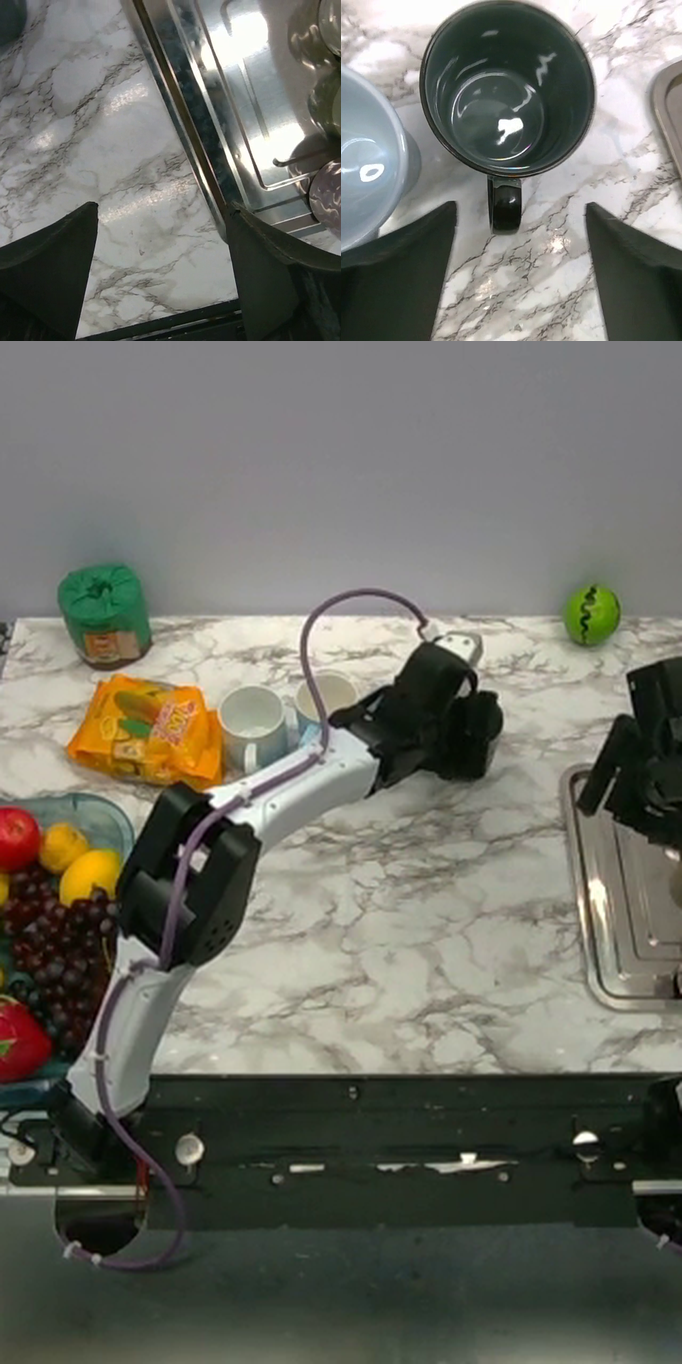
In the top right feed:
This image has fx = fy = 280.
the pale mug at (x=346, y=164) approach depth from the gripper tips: 48mm.
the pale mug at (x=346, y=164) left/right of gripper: Left.
